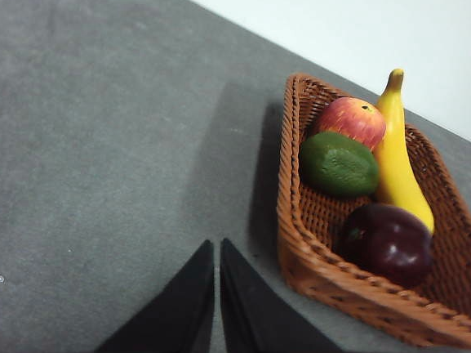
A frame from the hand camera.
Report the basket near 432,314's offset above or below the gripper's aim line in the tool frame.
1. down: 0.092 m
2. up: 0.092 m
1
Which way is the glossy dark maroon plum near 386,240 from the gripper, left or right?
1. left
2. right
2
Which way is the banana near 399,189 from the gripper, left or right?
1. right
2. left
1
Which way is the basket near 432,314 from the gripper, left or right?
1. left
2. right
2
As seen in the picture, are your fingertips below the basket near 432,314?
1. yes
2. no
2
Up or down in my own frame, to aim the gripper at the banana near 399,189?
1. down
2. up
1
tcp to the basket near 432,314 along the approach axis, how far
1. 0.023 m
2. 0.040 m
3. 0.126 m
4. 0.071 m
4
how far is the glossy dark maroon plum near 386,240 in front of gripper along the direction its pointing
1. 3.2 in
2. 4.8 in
2
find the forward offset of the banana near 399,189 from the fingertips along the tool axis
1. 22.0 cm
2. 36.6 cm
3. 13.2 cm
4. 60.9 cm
1
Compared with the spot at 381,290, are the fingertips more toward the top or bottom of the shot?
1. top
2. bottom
1
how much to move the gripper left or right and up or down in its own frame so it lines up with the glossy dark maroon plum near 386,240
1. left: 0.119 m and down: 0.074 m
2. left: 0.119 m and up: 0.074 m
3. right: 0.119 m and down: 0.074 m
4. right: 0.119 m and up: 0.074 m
3
